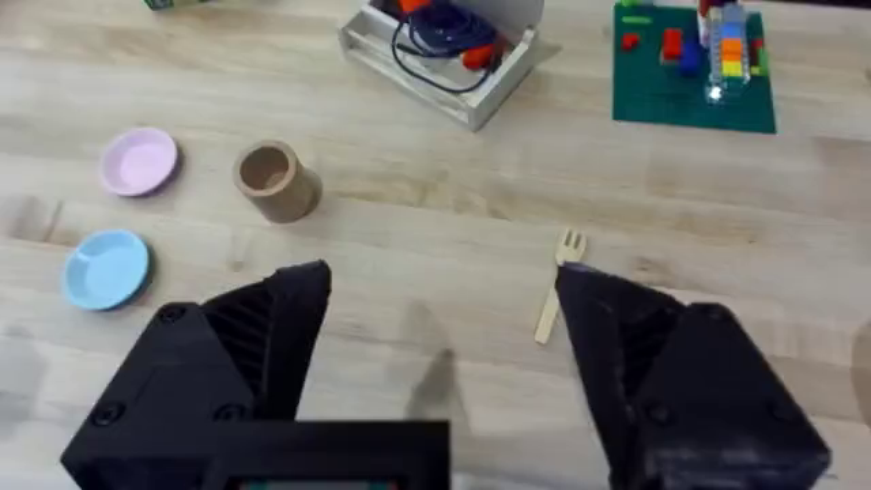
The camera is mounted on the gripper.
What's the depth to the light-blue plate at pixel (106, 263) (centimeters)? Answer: around 47.4 cm
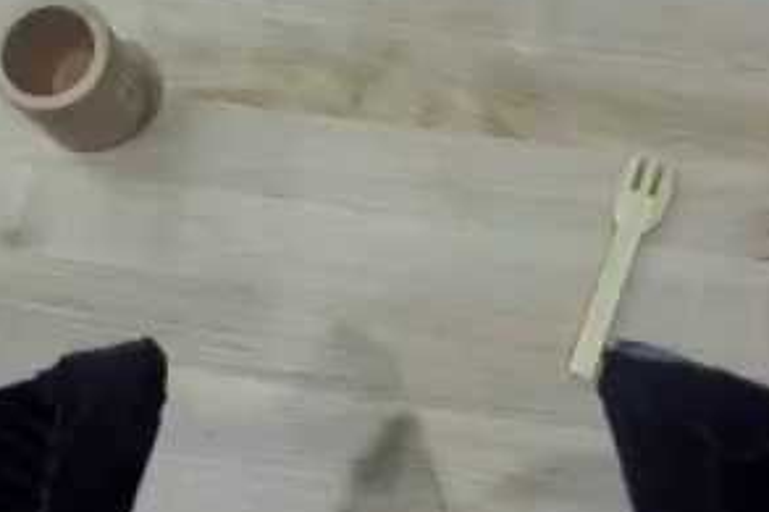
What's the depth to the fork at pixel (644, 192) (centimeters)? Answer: around 46.0 cm
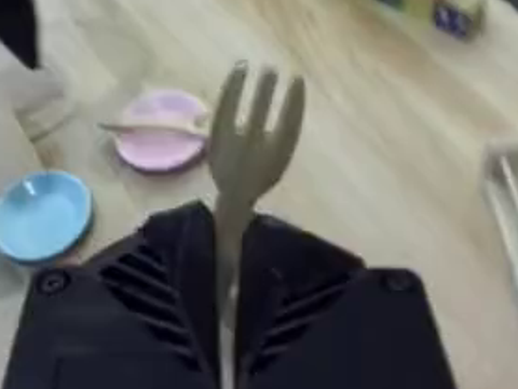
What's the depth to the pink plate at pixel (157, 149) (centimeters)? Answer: around 54.5 cm
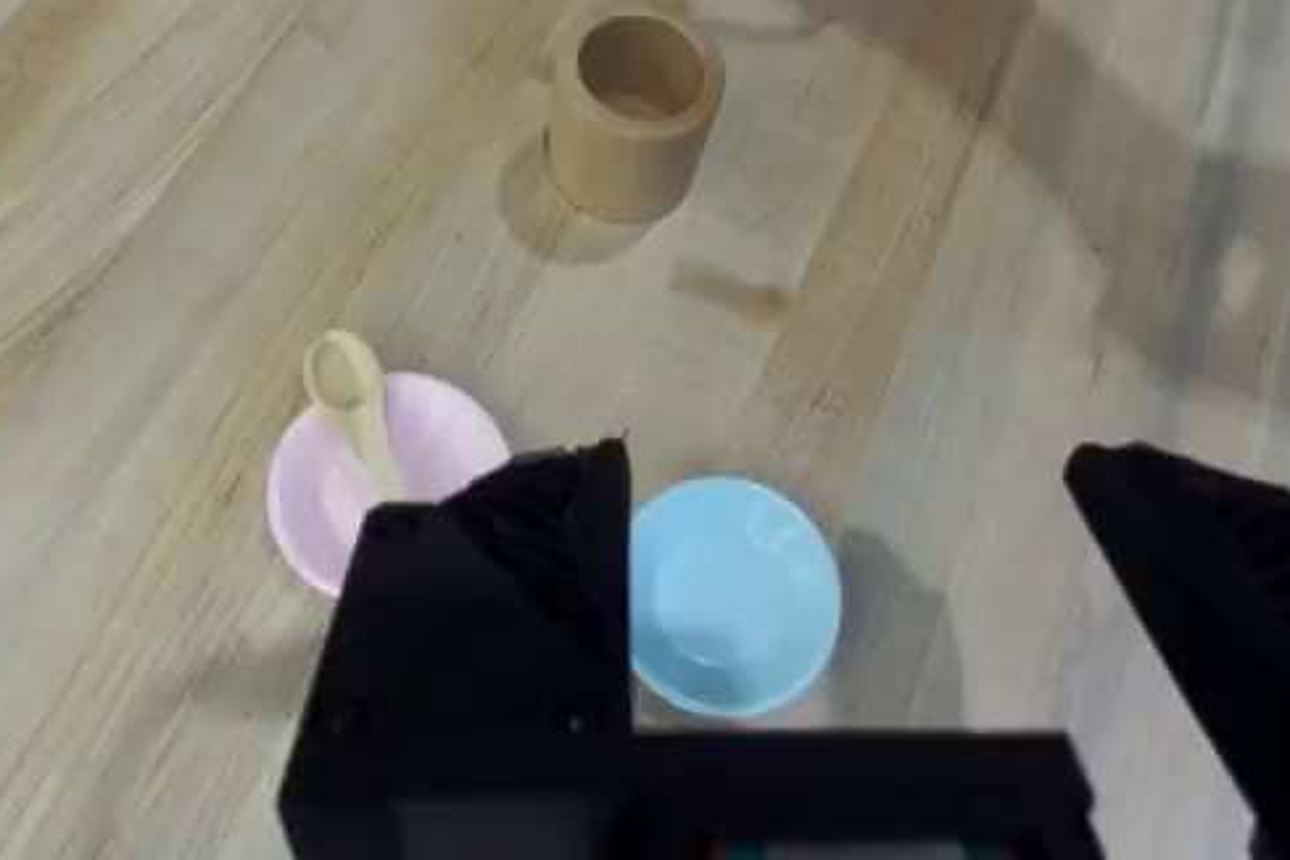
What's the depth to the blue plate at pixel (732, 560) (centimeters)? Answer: around 33.0 cm
